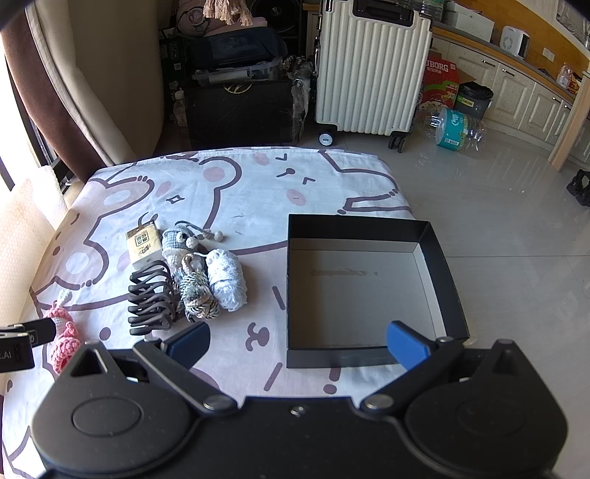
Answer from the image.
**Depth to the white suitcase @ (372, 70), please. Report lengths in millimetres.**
698

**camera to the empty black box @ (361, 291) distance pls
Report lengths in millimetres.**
358

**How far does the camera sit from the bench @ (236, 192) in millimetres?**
475

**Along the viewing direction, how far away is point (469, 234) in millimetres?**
686

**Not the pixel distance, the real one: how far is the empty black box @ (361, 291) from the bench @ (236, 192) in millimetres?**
280

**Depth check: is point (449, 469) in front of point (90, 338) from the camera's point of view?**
yep

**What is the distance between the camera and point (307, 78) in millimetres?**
770

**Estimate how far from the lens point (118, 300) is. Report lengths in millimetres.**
329

